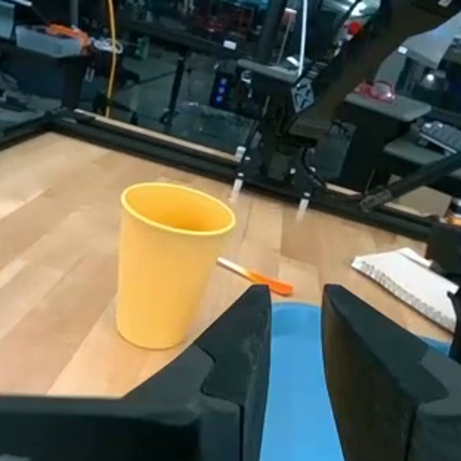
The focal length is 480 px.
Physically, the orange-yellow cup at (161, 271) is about 127 millimeters in length.
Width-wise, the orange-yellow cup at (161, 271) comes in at 69 millimeters.
